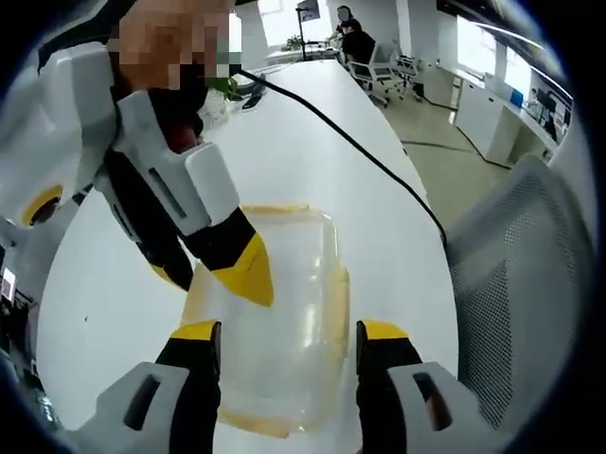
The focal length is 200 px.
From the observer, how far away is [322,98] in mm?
514

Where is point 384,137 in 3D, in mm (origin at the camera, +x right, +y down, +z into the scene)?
(176, -188, 352)

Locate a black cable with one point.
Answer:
(351, 141)

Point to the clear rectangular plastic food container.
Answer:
[284, 312]

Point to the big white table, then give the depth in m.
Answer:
(312,151), 0.346 m

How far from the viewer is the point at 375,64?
1.695 meters

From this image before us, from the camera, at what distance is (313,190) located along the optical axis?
0.943 feet

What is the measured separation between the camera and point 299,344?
0.172 meters

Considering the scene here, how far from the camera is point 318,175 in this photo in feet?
1.002

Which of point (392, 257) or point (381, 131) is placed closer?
point (392, 257)

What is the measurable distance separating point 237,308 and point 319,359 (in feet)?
0.337

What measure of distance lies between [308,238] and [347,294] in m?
0.082

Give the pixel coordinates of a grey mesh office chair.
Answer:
[521, 284]

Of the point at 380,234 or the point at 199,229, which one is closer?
the point at 199,229

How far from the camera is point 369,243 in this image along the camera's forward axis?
8.91 inches

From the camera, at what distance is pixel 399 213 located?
245 millimetres

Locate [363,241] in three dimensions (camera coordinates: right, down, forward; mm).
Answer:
(76, 14, 229)

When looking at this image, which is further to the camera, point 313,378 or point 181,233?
point 313,378

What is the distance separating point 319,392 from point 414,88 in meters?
4.082

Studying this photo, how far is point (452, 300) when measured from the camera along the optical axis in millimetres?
167

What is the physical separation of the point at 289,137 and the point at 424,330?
0.404 m
